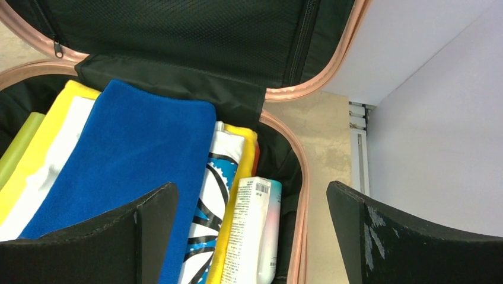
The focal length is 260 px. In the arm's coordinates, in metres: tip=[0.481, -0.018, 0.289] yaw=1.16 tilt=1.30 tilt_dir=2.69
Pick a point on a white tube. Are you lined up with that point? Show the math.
White tube: at (255, 236)
Spot straight below the gripper: (227, 256)
Gap right in the picture ~ 0.029 m
Gap up in the picture ~ 0.018 m
Picture right, in the arm's axes = (cos(yaw), sin(yaw)) = (cos(1.16), sin(1.16)) = (0.399, 0.917)
Picture up, in the arm's axes = (-sin(yaw), cos(yaw)) = (-0.917, 0.399)
Move = gap right * picture right + gap up * picture up = 0.029 * (0.399, 0.917) + 0.018 * (-0.917, 0.399) = (-0.005, 0.034) m
Target = tip + move = (0.481, -0.018) + (-0.005, 0.034) = (0.476, 0.016) m
Distance to move = sqrt((-0.005)**2 + 0.034**2) = 0.034 m
Lined up (within 0.02 m)? 0.034 >= 0.02, so no
